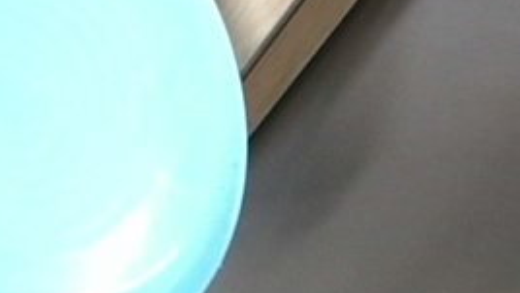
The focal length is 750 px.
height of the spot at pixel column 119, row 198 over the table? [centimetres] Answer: Its height is 16.4 cm.
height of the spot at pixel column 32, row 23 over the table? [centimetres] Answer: Its height is 16.4 cm.
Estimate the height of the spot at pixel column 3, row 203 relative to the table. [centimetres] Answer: Its height is 16.4 cm.
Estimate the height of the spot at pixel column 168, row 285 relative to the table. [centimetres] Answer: Its height is 17.1 cm.
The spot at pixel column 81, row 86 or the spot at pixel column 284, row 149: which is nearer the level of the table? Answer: The spot at pixel column 284, row 149 is lower.
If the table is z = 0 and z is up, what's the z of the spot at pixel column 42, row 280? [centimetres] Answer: Its height is 16.5 cm.
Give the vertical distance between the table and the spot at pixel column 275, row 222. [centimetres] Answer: Its height is 0.0 cm.
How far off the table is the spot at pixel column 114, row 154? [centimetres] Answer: Its height is 16.4 cm.
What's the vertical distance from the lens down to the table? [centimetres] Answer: The camera is at 37.5 cm.
